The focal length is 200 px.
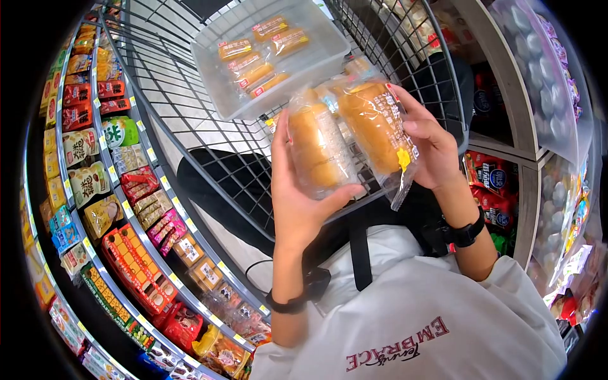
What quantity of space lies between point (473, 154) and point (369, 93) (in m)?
0.526

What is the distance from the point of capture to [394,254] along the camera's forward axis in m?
0.319

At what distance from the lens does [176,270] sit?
1.718 m

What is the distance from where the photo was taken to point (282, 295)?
0.249m

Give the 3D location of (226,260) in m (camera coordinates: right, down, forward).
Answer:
(-0.592, 0.393, 1.116)

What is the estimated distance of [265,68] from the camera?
38.2 centimetres

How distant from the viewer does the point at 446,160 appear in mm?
176

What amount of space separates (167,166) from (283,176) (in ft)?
3.578

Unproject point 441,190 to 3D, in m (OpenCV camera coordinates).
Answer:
(0.163, -0.012, 0.223)

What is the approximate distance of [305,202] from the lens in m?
0.206

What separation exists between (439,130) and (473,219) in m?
0.153

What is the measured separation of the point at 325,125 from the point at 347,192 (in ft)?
0.233

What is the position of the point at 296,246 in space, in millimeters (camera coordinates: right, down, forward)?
(-25, 55, 223)

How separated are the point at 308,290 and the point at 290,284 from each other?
0.055 metres

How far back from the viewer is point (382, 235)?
0.334m

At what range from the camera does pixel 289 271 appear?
0.774 ft

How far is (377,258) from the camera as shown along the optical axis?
32.0 centimetres
